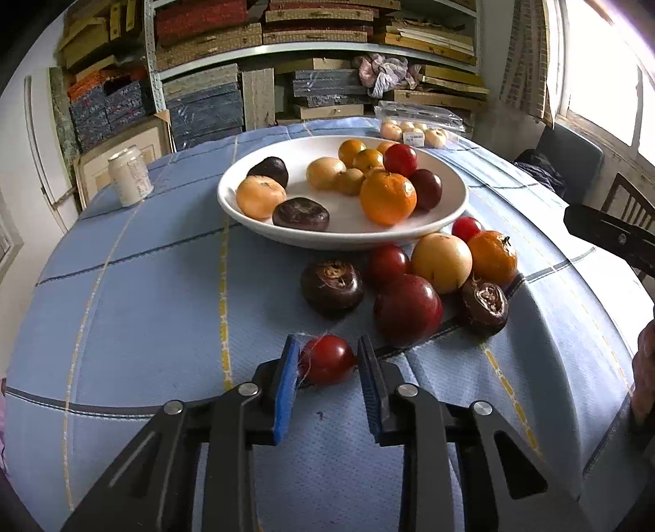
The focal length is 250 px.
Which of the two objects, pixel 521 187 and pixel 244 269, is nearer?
pixel 244 269

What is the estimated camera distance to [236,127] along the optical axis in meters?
1.081

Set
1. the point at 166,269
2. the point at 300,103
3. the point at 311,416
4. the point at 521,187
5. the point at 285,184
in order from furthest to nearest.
the point at 300,103 > the point at 521,187 > the point at 285,184 > the point at 166,269 > the point at 311,416

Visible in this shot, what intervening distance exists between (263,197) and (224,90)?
1.219 meters

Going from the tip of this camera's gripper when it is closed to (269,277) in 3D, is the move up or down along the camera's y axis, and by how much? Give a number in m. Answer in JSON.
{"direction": "up", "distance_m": 0.036}

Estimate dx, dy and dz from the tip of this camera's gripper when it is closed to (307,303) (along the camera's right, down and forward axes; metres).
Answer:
(-0.014, -0.018, 0.037)

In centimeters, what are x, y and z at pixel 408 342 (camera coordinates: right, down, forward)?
(4.2, 3.4, 12.7)

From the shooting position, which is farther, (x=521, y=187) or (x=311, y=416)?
(x=521, y=187)

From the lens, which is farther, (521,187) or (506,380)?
(521,187)

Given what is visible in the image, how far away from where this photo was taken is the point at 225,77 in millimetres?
869

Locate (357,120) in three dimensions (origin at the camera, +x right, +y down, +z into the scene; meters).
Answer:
(0.070, -0.391, 0.530)

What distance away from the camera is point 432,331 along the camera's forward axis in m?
0.127

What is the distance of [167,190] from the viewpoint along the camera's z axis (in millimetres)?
318

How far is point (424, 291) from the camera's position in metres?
0.126

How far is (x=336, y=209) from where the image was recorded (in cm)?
23.4

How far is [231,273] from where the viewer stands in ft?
0.620

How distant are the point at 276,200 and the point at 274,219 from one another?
0.031m

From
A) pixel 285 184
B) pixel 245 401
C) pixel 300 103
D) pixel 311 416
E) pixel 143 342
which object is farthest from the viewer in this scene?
pixel 300 103

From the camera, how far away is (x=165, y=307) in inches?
6.50

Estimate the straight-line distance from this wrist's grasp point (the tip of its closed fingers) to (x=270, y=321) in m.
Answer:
0.047

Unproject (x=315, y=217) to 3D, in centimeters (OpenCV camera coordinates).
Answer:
(-1.0, -4.6, 18.6)

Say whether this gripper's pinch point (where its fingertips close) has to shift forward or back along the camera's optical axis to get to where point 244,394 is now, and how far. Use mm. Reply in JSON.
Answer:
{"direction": "back", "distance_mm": 57}

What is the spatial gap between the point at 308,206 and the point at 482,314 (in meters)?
0.149

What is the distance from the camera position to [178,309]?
0.165 metres

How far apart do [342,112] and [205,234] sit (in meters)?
1.263

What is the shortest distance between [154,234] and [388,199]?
25.2 centimetres

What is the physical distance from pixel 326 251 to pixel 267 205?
2.55 inches
